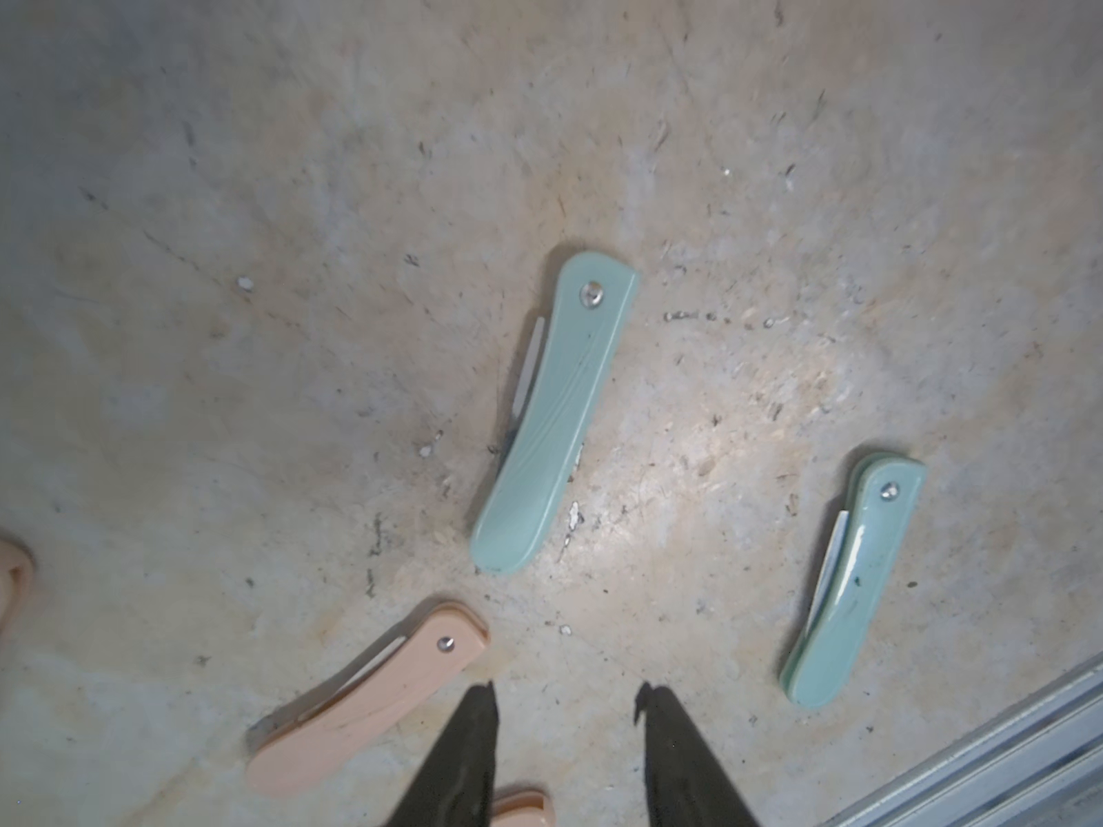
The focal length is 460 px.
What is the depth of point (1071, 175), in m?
0.139
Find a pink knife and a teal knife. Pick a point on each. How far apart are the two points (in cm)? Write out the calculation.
Pink knife: at (373, 701), depth ≈ 15.9 cm
Teal knife: at (552, 417), depth ≈ 13.8 cm
Offset in the image plane ≈ 11.0 cm
Depth offset = 15.9 - 13.8 = 2.1 cm
Distance = √(offset in the image plane² + depth offset²) = √(11.0² + 2.1²) = 11.2 cm
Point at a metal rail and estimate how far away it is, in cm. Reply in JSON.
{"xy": [1059, 723], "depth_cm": 20.6}
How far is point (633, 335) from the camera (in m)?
0.141
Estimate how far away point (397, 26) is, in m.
0.114
